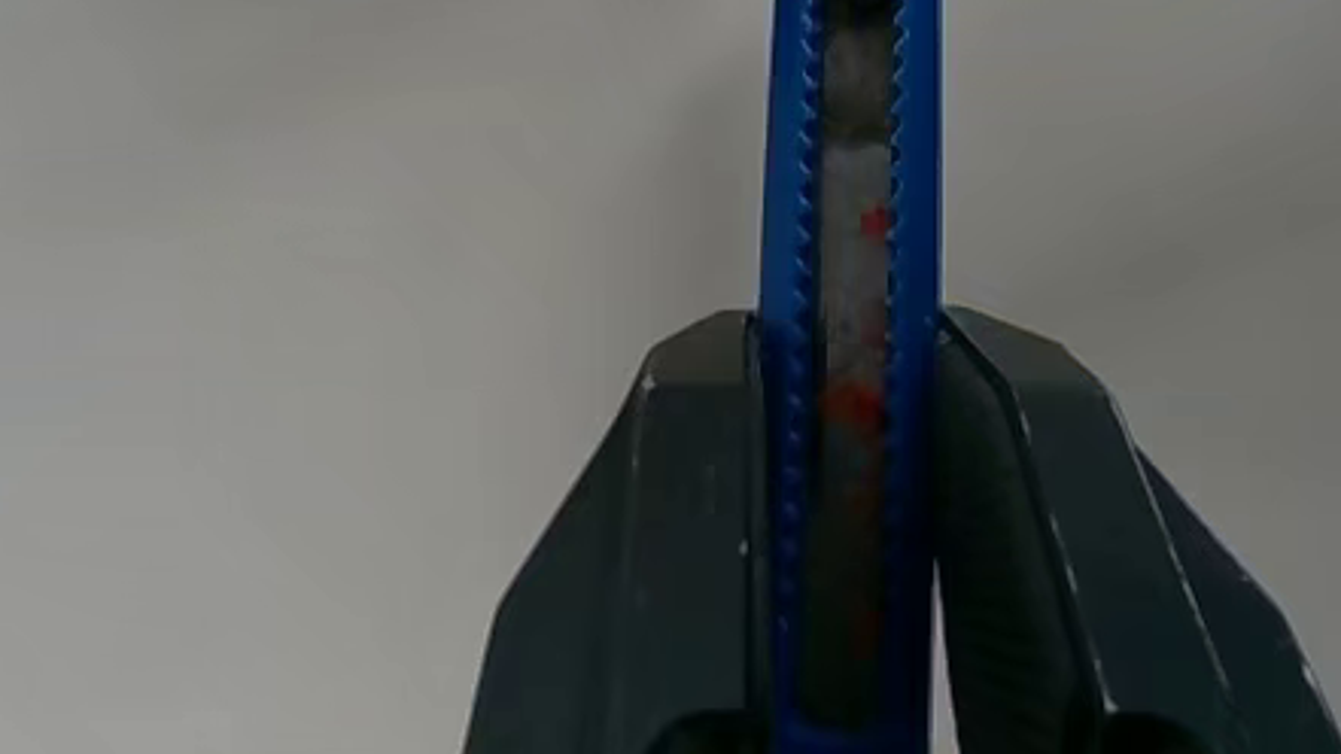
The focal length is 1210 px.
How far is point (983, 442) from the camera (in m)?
0.076
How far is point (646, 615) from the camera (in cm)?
6.3
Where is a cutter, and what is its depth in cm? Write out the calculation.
Pixel: (859, 147)
Edge pixels: (761, 245), (937, 251)
Span in the image = sqrt((937 - 761)^2 + (251 - 245)^2) = 176 px
True span ≈ 1.4 cm
Distance from the camera = focal length * true span / span in the image = 1210 * 1.4 / 176 = 9.6 cm
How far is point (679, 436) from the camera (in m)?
0.074
